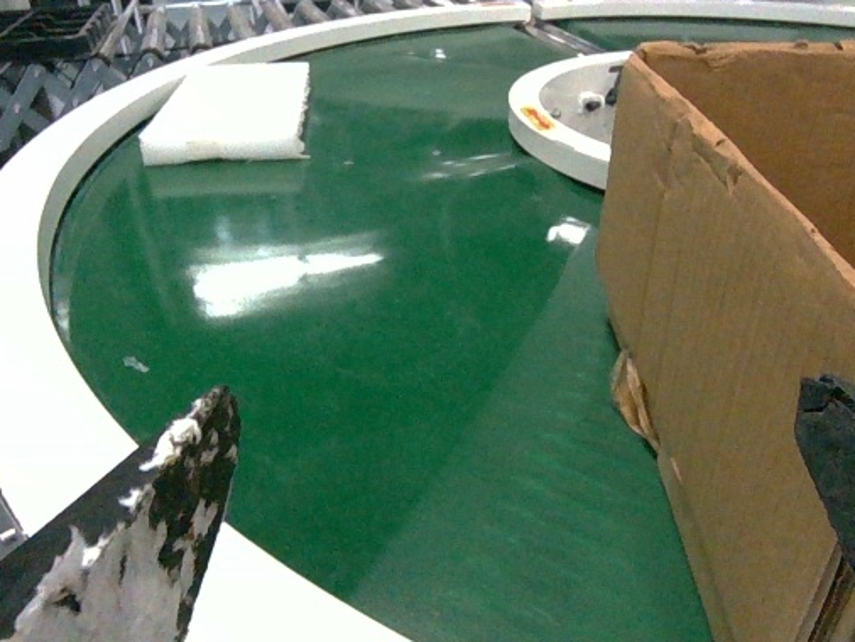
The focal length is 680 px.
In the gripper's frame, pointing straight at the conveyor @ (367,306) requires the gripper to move down.
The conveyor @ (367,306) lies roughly 0.442 metres from the fingertips.
